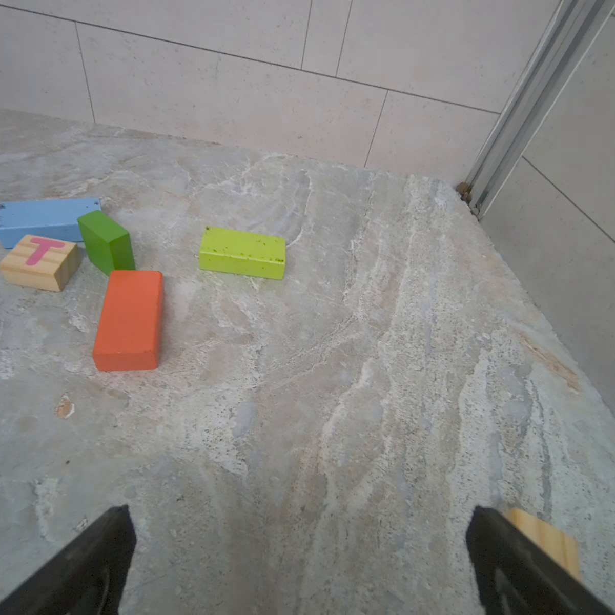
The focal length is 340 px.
> Not the length, the width: how wide is the lime green wooden brick at (242, 252)? (in meters) Digits only.
0.032
> The red-orange wooden brick at (126, 321) — depth? (in meters) Digits only.
0.191
> the lime green wooden brick at (242, 252) vs the dark green wooden block, which is further away
lime green wooden brick
> At what distance from the camera does the light blue wooden brick at (44, 219) appear? (in meters) Digits only.
0.231
